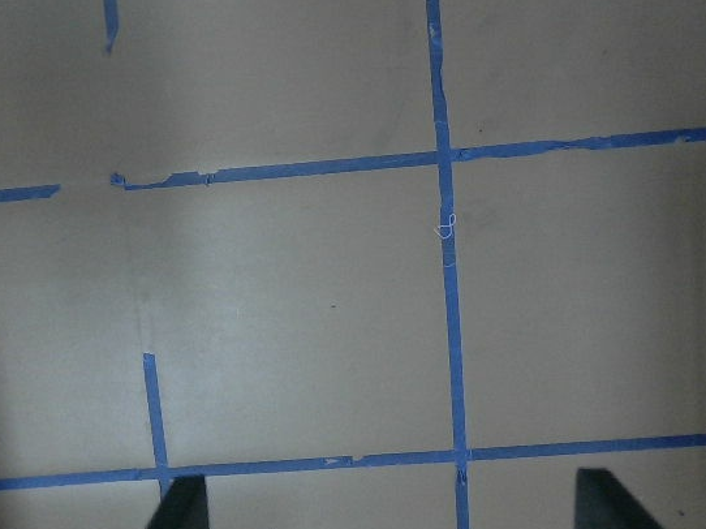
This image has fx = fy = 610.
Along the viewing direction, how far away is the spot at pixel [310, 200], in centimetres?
47.1 cm, roughly.
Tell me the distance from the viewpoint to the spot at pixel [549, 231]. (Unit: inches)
That's 18.6 in.
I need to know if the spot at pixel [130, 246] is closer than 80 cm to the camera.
yep
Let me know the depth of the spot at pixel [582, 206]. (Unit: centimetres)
Close to 46.9 cm.
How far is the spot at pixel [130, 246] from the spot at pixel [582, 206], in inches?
My estimate is 13.9 in.
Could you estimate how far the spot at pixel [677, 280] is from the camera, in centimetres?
Roughly 47.6 cm from the viewpoint.
